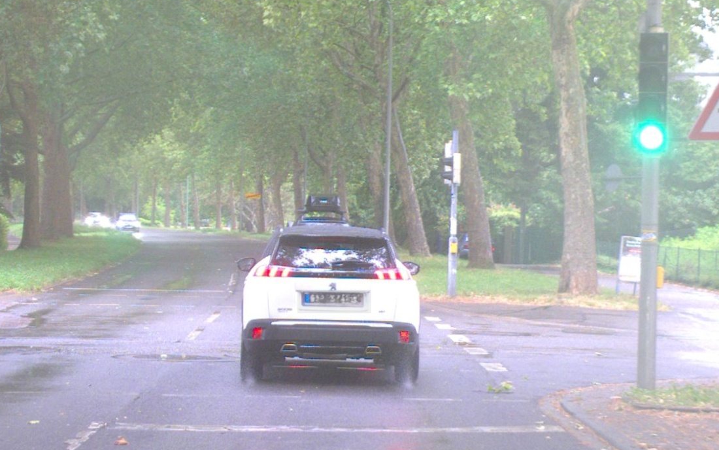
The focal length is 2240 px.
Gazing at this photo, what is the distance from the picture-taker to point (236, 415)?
59.0 feet

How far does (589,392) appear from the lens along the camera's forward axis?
2218 cm

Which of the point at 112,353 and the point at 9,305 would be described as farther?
the point at 9,305

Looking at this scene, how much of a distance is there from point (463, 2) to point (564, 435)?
45.0 meters

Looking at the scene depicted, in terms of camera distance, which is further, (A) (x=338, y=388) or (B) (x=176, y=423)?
(A) (x=338, y=388)

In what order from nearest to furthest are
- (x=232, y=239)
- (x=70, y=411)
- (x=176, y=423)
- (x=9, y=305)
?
(x=176, y=423), (x=70, y=411), (x=232, y=239), (x=9, y=305)

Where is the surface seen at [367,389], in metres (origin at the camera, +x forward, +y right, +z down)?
(21.30, 0.08, 1.55)

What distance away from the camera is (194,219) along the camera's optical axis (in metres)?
21.2

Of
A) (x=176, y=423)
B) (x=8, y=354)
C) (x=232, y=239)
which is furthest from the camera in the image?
(x=8, y=354)

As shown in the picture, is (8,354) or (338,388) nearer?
(338,388)

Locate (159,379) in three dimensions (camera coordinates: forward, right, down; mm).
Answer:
(21709, -1937, 1481)

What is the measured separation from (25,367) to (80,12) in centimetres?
2762

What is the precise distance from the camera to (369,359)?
21.7 metres

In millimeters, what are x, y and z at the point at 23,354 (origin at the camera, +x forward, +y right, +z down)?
(25271, -3767, 1441)

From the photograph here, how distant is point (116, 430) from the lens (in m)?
16.7

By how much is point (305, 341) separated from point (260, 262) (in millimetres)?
2737

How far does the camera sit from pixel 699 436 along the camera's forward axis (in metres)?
16.3

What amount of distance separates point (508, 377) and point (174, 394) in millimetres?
4379

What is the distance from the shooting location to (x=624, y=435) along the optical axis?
53.4 feet

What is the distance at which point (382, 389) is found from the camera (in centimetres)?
2124

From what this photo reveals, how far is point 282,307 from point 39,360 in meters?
4.14

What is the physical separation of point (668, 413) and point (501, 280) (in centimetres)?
3104

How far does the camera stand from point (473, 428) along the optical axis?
17.2 m
